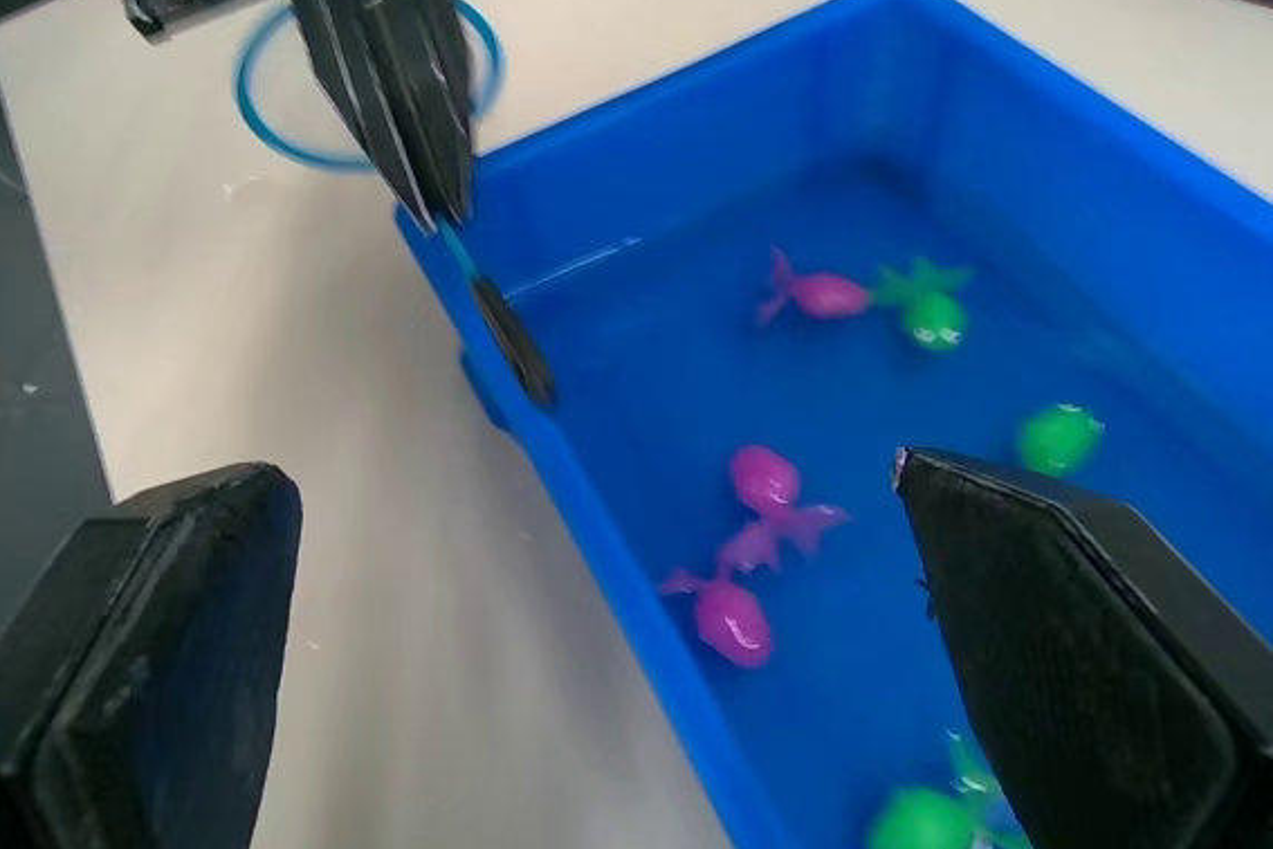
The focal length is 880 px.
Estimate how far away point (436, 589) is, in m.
0.286
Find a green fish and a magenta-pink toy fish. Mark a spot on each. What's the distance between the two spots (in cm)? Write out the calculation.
Green fish: at (930, 317), depth ≈ 28.1 cm
Magenta-pink toy fish: at (827, 295), depth ≈ 29.1 cm
Difference across the image ≈ 3.2 cm
Depth difference = 29.1 - 28.1 = 1.0 cm
Total distance = √(difference across the image² + depth difference²) = √(3.2² + 1.0²) = 3.4 cm
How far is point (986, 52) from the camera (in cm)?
27.8
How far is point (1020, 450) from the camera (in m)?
0.257
